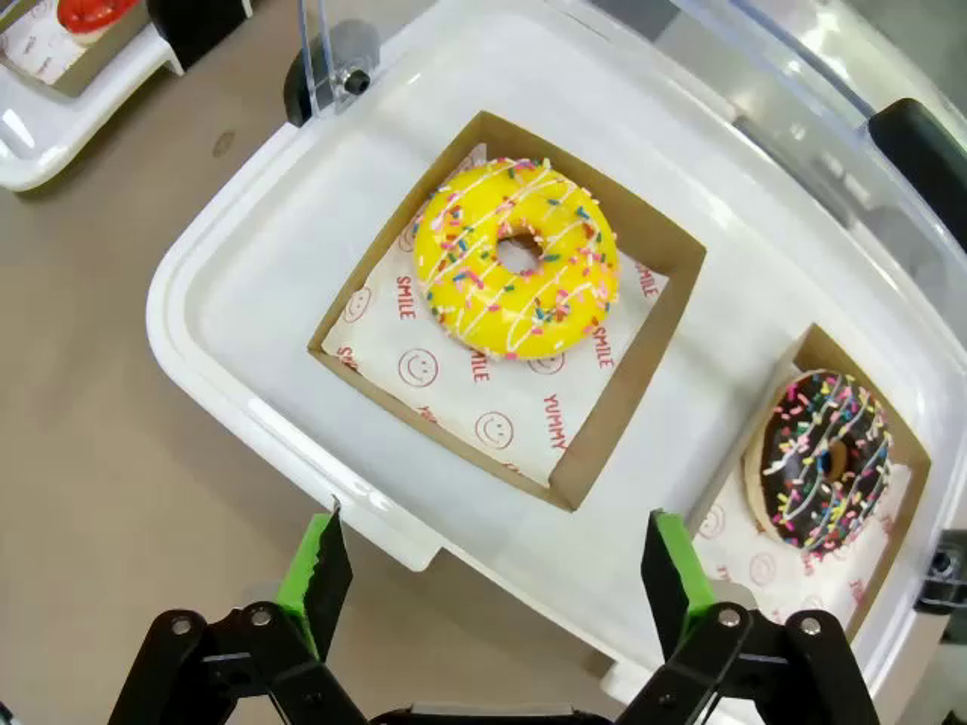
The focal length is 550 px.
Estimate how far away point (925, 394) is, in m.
0.281
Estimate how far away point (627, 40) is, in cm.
27.8
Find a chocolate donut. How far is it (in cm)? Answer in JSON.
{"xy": [818, 459], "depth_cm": 22.7}
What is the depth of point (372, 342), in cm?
24.4
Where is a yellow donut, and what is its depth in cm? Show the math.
Pixel: (525, 316)
Opposite edges: (414, 259), (617, 259)
Span in pixels = 617 - 414 = 203 px
True span ≈ 8.9 cm
Distance = focal length · true span / span in pixels = 550 · 8.9 / 203 = 24.1 cm
